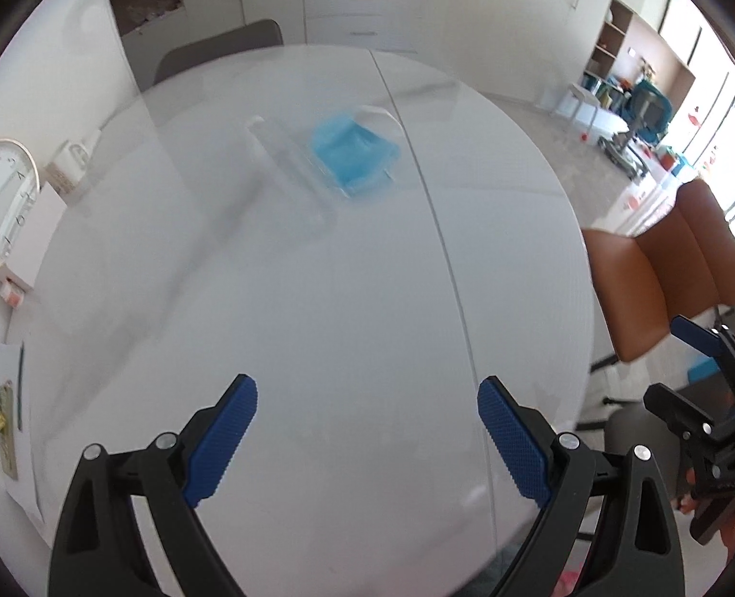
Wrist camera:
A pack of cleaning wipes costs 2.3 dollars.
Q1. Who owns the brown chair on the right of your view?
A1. Can't tell from the photo.

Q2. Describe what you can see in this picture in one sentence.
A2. Two black gripper fingers with blue pads reach over a glossy white table with a light blue face mask on it, with chairs around the table and part of a room beyond.

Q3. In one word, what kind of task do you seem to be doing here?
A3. Manipulation

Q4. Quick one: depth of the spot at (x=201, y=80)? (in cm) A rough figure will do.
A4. Roughly 53 cm.

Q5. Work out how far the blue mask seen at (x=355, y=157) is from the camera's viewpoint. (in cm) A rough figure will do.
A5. Roughly 31 cm.

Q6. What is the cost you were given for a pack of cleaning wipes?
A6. A pack of cleaning wipes costs 2.3 dollars.

